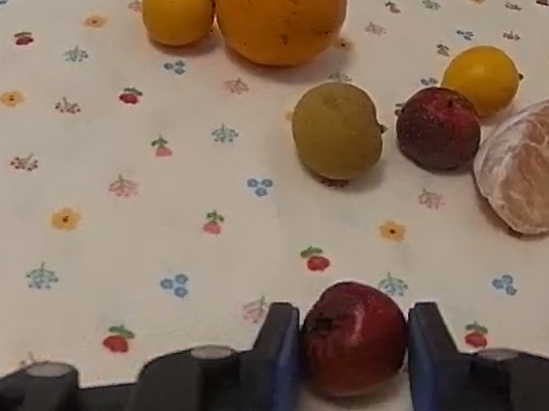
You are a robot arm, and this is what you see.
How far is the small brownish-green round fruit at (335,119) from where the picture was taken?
Approx. 20.7 cm.
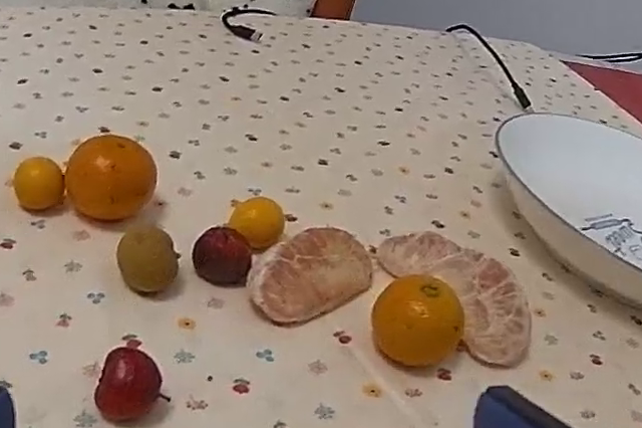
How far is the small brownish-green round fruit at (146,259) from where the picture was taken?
Approx. 30.7 cm.
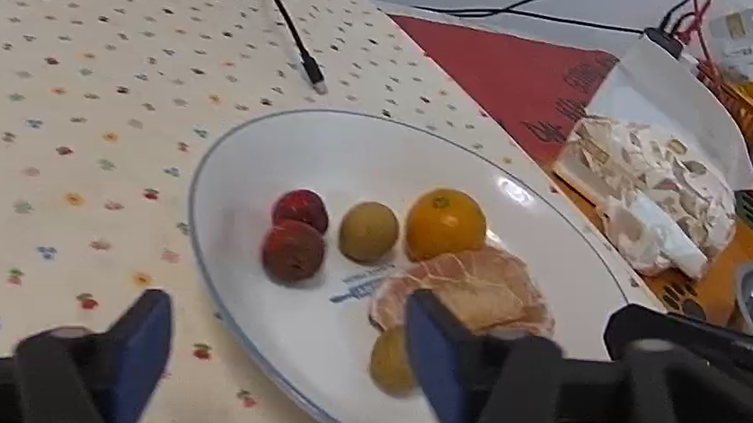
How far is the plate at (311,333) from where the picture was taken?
Approx. 25.5 cm.
